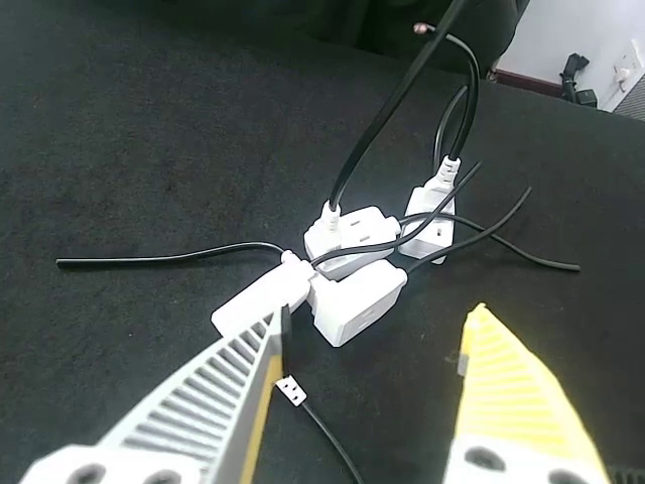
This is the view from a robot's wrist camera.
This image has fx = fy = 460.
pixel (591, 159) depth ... 37 centimeters
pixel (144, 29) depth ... 39 centimeters
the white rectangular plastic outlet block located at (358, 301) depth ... 23 centimeters
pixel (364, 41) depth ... 43 centimeters
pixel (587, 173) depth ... 36 centimeters
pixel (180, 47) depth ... 38 centimeters
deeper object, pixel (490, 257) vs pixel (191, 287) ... pixel (490, 257)
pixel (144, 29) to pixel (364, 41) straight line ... 20 centimeters
